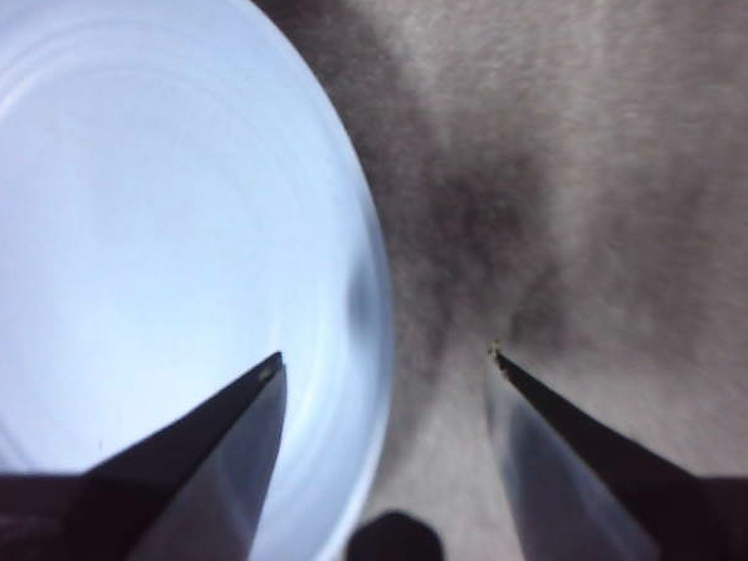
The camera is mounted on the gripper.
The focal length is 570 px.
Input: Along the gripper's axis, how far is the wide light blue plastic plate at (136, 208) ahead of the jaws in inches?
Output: 2.4 inches
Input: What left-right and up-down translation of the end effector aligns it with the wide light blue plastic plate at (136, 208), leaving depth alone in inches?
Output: left: 3.0 inches / up: 1.0 inches
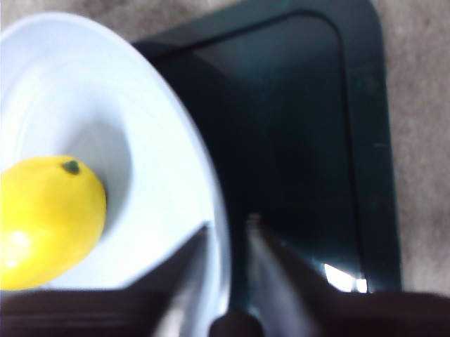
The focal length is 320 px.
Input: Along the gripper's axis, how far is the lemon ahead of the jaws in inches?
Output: 0.4 inches
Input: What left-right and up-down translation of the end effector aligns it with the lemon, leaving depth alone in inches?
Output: left: 3.1 inches / up: 0.2 inches
